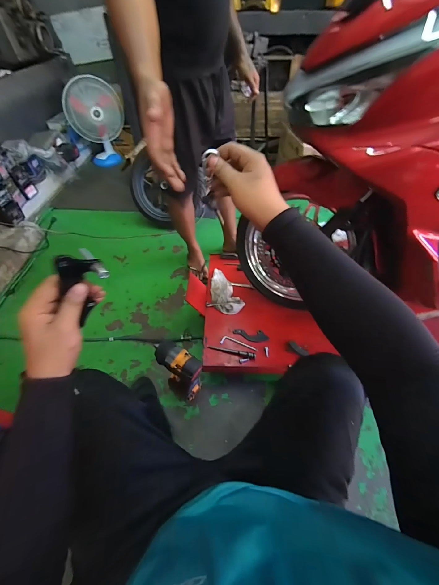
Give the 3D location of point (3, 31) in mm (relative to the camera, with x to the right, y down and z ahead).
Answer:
(-1338, -1617, 1485)

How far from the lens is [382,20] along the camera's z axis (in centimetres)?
36.9

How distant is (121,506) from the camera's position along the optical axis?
399mm

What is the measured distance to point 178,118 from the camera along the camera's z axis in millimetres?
735

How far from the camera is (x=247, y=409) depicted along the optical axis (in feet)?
3.06

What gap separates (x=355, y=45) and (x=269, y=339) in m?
0.78

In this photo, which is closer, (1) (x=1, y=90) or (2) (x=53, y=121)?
(1) (x=1, y=90)

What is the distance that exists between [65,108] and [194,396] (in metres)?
2.42

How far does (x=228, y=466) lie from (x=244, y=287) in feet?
2.34

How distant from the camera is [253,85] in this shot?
92.6cm

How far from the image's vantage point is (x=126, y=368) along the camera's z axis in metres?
0.99

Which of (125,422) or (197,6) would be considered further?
(197,6)

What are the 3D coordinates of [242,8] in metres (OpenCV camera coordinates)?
(0.155, -1.882, 1.591)

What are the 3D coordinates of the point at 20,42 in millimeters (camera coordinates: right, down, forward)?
(-1317, -1657, 1591)

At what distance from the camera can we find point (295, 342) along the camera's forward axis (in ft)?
2.88

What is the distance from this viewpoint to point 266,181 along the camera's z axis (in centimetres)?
32.2

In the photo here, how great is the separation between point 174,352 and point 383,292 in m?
0.61

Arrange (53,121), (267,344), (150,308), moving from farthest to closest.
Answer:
(53,121), (150,308), (267,344)

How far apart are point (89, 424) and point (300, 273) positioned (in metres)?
0.41

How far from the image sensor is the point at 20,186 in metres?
1.56

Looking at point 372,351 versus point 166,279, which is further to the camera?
point 166,279

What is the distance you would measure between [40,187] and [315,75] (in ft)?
6.47

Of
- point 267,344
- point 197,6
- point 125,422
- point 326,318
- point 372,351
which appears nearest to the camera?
point 372,351
